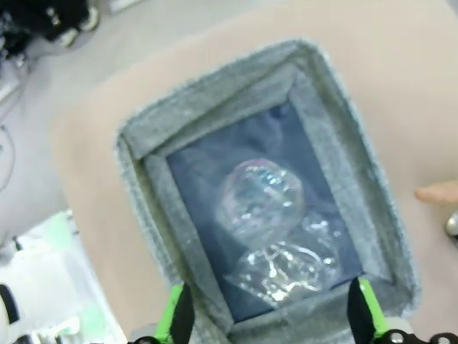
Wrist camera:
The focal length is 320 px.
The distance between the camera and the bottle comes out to 34.4 cm.
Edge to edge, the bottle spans 9.3 cm.
